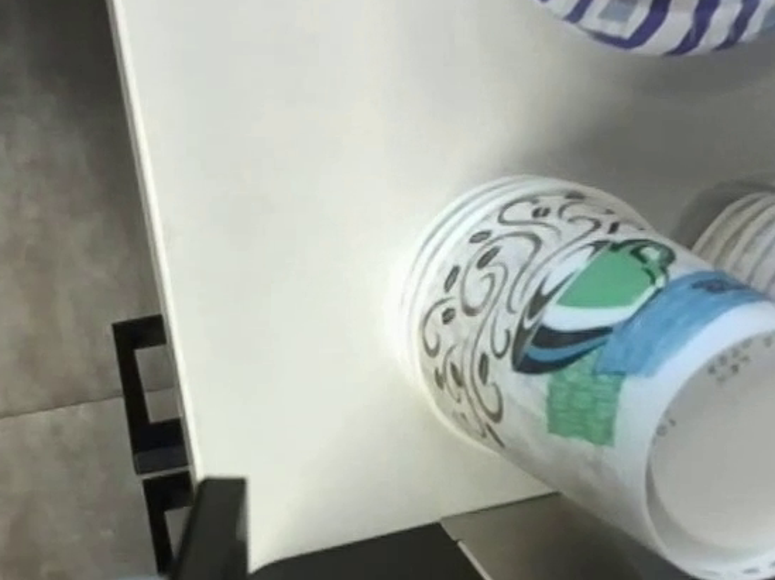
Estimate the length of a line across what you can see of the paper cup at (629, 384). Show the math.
True span ≈ 6.3 cm
Endpoints: (563, 492), (705, 263)
Span in pixels = √((705 - 563)² + (492 - 263)²) = 269 px
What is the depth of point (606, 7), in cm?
28.3
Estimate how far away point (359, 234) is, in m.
0.330
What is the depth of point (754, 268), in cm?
31.4
